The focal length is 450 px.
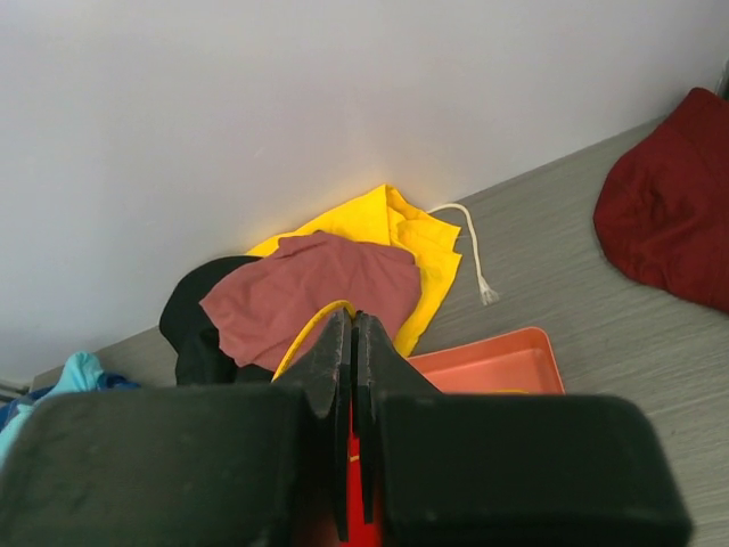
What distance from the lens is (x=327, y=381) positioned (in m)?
0.088

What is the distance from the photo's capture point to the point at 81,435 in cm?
3.2

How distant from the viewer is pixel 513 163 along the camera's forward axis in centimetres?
56.8

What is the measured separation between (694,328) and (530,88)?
11.63 inches

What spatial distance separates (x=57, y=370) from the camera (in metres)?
0.773

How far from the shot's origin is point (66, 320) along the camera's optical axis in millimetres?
670

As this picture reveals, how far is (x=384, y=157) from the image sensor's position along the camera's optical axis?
51.9 cm

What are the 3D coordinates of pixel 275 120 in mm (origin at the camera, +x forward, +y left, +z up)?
(452, 93, 155)

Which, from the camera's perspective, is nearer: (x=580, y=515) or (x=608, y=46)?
(x=580, y=515)

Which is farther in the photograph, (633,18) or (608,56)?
(608,56)

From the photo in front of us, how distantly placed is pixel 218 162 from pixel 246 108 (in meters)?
0.076

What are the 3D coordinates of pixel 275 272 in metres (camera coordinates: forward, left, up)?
(0.502, 0.102, 0.000)

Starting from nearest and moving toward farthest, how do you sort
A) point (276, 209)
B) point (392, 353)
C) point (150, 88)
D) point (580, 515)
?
point (580, 515), point (392, 353), point (150, 88), point (276, 209)

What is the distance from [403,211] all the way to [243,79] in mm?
252

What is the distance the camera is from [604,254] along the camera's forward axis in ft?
1.639

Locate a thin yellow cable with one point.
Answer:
[299,337]

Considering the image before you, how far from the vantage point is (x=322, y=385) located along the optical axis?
3.37 inches

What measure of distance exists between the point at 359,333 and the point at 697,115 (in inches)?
21.25
